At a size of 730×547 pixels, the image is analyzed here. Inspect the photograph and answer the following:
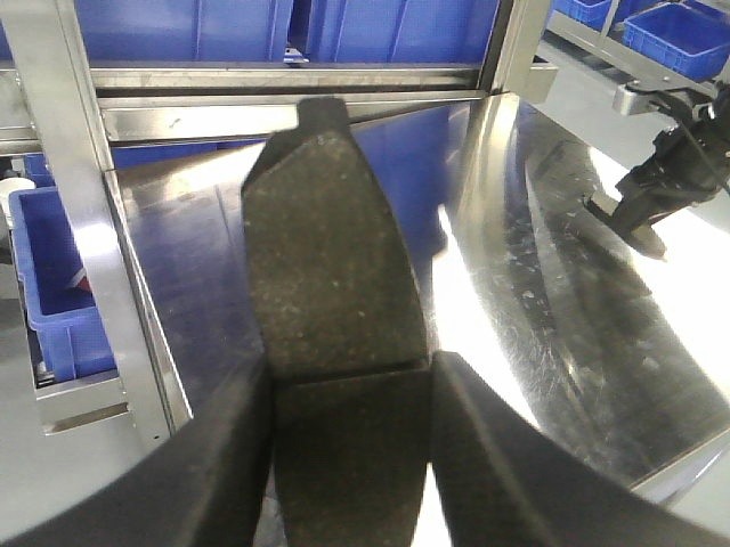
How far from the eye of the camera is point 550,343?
19.69 inches

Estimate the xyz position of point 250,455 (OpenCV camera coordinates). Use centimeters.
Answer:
(-1.6, 3.4, 9.2)

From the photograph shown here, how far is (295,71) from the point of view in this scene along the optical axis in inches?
29.00

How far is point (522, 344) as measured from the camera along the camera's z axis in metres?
0.496

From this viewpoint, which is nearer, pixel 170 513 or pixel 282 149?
pixel 170 513

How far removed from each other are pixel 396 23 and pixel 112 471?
1.064m

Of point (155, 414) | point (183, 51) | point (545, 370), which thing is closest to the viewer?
point (545, 370)

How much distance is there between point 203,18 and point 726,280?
0.657m

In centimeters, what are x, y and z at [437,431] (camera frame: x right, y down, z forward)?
(1.6, 3.4, 10.6)

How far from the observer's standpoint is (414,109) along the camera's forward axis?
0.843 metres

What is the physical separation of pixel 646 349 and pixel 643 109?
224 mm

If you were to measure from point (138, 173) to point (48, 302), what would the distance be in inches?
15.61

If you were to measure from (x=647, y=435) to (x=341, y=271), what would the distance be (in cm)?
42.6

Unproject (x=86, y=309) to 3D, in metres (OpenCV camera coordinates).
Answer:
(-0.399, 0.091, 0.851)

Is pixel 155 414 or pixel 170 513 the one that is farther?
pixel 155 414

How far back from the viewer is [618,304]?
545 millimetres

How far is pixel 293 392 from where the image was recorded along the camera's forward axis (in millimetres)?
109

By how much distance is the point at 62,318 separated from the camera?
2.728 feet

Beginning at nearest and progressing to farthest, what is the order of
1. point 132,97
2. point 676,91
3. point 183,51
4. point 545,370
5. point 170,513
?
point 170,513
point 545,370
point 676,91
point 132,97
point 183,51

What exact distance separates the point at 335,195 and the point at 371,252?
13mm

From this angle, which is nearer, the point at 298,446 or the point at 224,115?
the point at 298,446

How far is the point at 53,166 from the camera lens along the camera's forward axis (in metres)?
0.604

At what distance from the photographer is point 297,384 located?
0.356 ft
